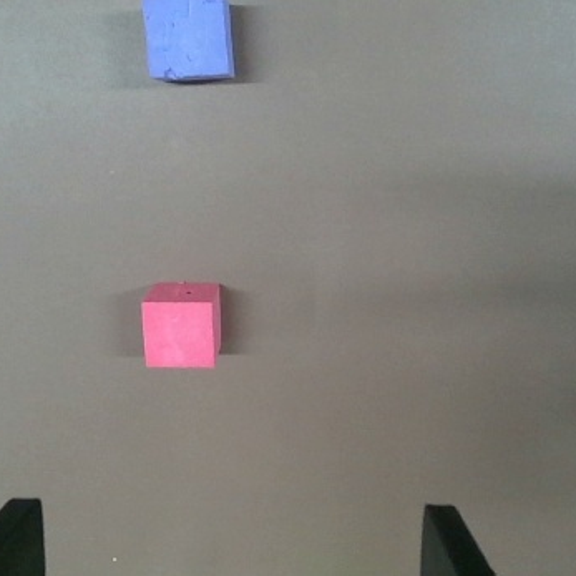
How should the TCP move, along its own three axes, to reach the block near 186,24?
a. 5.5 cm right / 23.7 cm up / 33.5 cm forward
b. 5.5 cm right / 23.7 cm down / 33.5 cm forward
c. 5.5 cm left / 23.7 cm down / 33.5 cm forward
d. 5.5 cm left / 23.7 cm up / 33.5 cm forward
d
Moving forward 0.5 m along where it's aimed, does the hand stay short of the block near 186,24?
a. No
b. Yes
a
